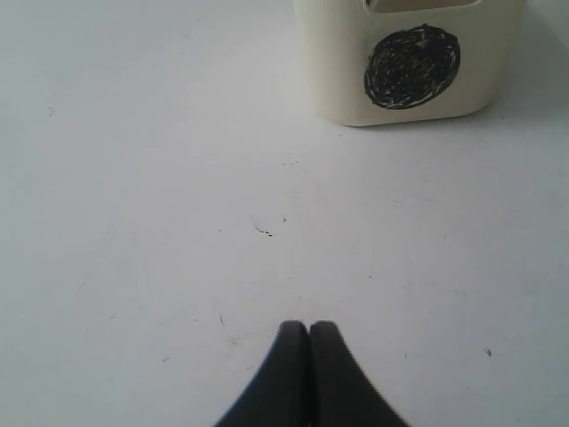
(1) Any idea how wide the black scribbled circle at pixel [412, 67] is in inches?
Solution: 2.6
